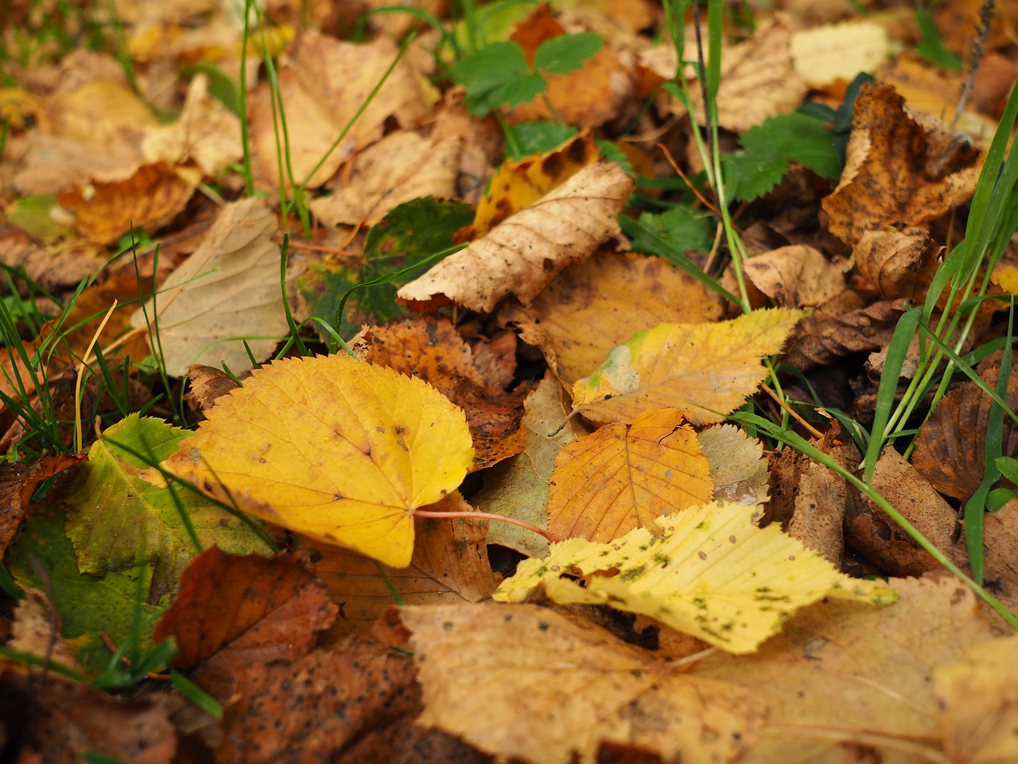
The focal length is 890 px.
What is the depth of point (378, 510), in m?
0.18
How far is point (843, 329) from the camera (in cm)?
22.9
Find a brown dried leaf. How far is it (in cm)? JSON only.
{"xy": [527, 246], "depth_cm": 23.5}
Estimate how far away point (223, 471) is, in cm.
18.2
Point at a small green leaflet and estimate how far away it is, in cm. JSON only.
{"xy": [779, 155], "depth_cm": 25.9}
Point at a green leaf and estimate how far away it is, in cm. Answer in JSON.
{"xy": [145, 508], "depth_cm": 19.8}
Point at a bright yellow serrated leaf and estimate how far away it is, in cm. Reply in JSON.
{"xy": [695, 574], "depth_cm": 17.4}
